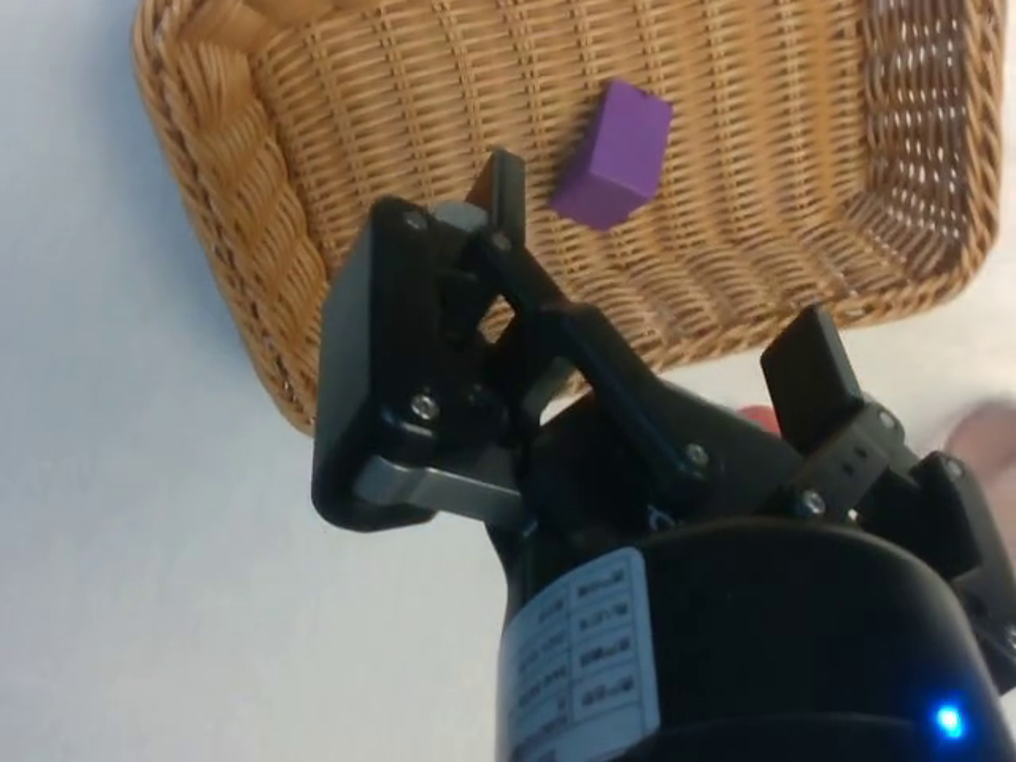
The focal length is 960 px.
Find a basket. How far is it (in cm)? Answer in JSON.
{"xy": [223, 143], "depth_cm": 35.5}
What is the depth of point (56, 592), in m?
0.506
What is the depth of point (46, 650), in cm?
52.4
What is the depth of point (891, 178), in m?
0.427
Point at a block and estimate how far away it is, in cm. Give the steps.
Position in the image: (615, 153)
Opposite edges: (587, 226), (649, 94)
Size in pixels = √((649 − 587)² + (226 − 94)²) = 146 px
Physical size ≈ 6.0 cm
Depth = focal length × physical size ÷ size in pixels = 960 × 6.0 ÷ 146 = 39.5 cm
